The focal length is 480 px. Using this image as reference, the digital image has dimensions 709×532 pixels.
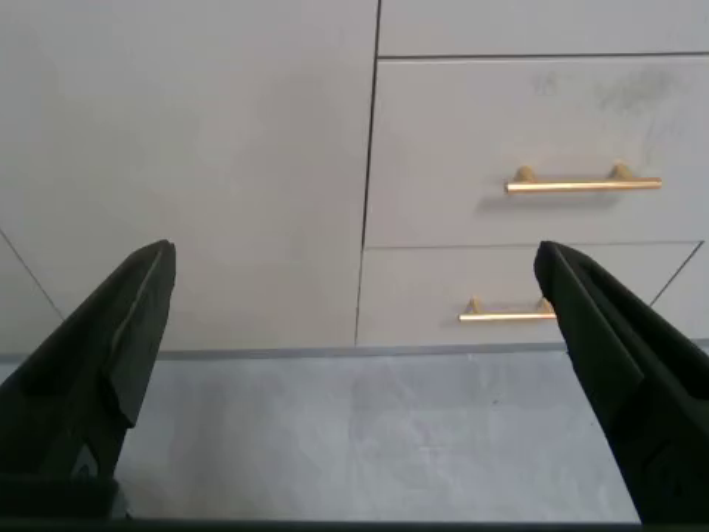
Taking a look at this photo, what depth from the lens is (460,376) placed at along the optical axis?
2.479ft

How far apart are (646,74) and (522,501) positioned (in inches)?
20.72

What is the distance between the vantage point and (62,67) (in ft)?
1.262

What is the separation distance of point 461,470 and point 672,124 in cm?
48.4

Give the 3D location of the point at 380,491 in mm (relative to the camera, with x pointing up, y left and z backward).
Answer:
(-297, -33, -641)

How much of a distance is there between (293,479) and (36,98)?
534mm

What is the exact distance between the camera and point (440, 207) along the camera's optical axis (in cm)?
54.9

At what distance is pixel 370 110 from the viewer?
446 millimetres

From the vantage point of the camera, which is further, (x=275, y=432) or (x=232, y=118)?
(x=275, y=432)

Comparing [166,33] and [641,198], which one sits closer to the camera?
[166,33]

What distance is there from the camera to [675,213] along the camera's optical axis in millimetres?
588

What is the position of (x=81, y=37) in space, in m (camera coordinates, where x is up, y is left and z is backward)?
(0.181, 0.216, -0.367)

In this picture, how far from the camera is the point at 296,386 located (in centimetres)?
72.4

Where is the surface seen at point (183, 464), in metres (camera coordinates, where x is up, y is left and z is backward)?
(-0.272, 0.233, -0.645)

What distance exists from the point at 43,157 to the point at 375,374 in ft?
1.705

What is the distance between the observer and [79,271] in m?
0.601

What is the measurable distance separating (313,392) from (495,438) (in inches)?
10.54

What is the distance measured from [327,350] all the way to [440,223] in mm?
321

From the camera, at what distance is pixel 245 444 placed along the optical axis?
0.668 metres

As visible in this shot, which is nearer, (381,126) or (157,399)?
(381,126)

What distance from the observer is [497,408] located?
72.7 centimetres
